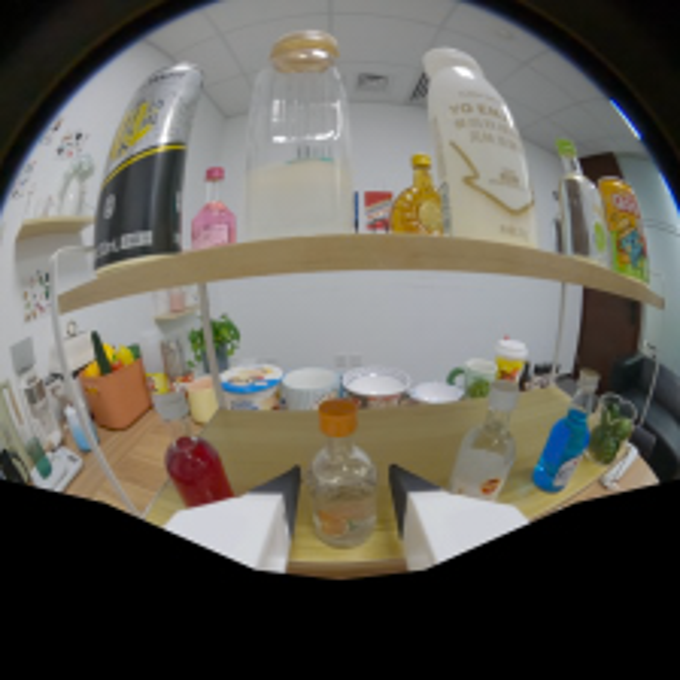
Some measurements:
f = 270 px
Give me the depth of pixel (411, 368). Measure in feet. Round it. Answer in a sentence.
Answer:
Looking through the camera, pixel (411, 368) is about 7ft away.
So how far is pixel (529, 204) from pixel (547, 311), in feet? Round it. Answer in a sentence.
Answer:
A string stretched from pixel (529, 204) to pixel (547, 311) would measure 9ft.
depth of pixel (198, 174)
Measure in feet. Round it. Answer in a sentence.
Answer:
The camera depth at pixel (198, 174) is 4ft.
